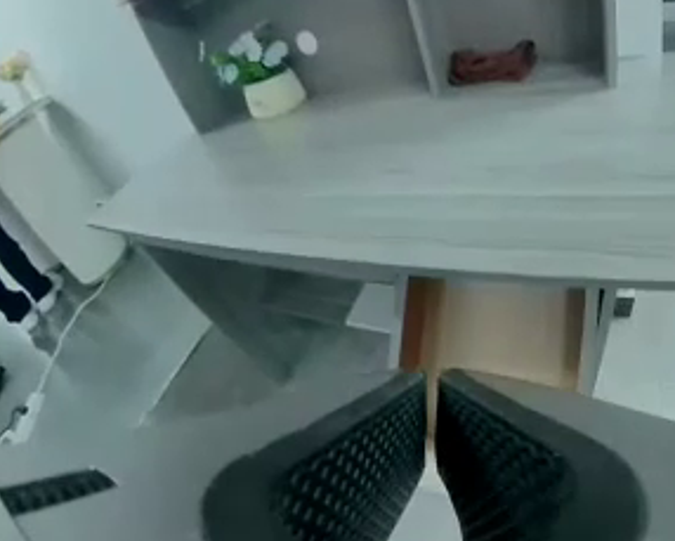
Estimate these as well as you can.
Where in the image can you see the drawer? Answer: (494, 327)
camera to the surface at (463, 424) distance pls Answer: Around 9.8 centimeters
